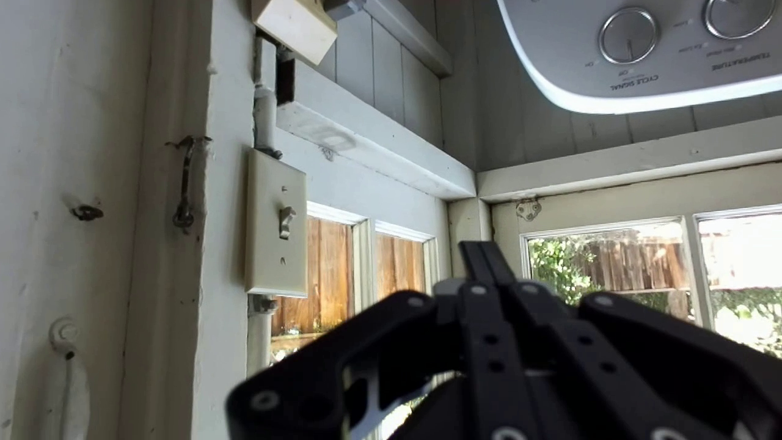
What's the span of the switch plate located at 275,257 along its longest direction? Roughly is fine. 110 millimeters end to end.
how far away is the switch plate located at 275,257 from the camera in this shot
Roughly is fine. About 352 millimeters from the camera.
